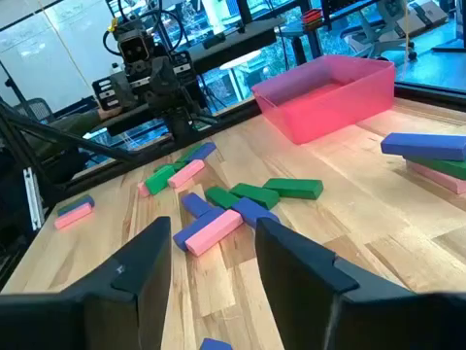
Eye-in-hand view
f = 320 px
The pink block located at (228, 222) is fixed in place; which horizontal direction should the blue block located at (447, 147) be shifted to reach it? left
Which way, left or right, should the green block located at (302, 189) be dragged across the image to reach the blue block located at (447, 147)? right
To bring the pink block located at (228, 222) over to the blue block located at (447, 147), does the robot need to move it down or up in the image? up
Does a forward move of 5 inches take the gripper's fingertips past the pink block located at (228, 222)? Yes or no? no
